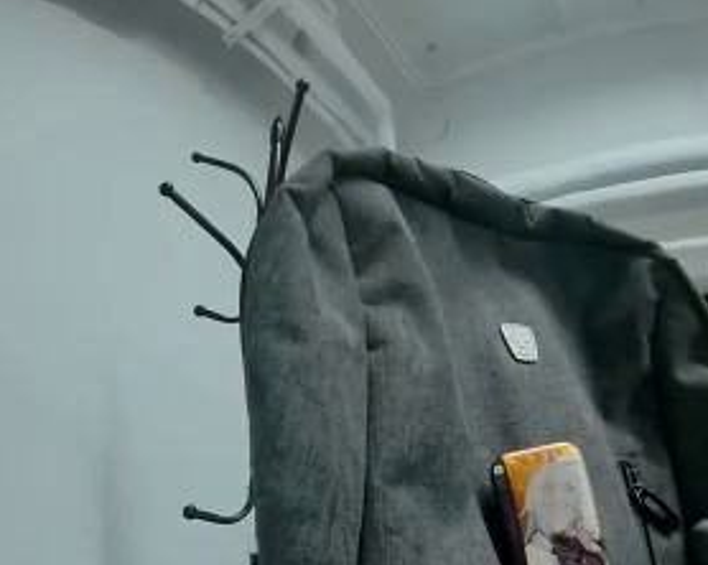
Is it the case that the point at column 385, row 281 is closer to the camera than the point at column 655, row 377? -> Yes.
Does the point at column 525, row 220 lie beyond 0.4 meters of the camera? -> No.
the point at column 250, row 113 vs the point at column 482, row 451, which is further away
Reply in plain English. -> The point at column 250, row 113 is deeper.
